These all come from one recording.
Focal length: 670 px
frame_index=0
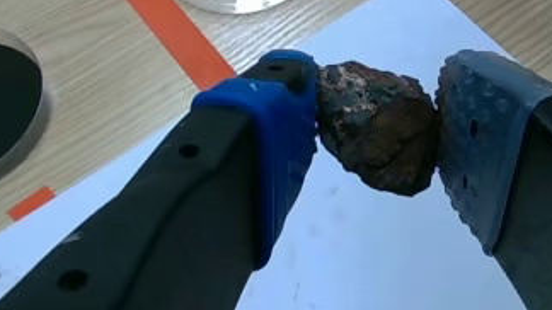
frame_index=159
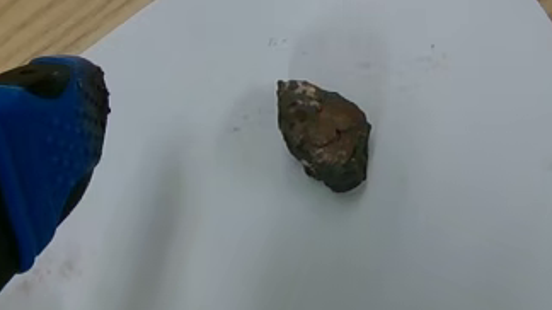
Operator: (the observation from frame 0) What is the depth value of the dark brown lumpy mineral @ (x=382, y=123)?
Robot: Roughly 13.6 cm.
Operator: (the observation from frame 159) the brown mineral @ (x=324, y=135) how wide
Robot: The brown mineral @ (x=324, y=135): about 1.9 cm.
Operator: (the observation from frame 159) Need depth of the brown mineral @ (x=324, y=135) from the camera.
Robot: It's roughly 14.4 cm from the lens.
